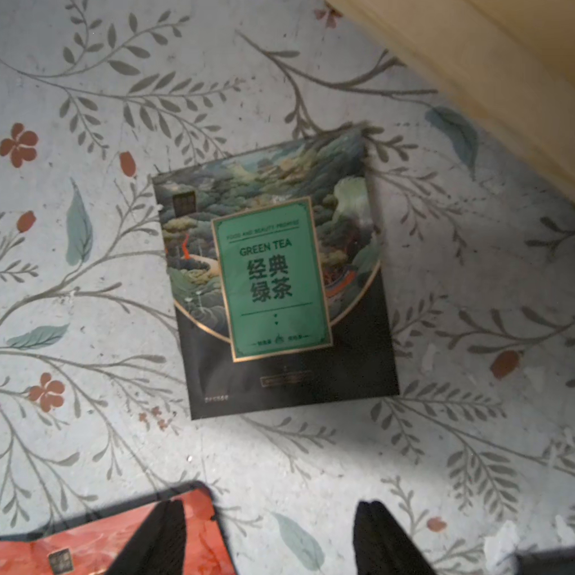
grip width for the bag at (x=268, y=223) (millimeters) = 80
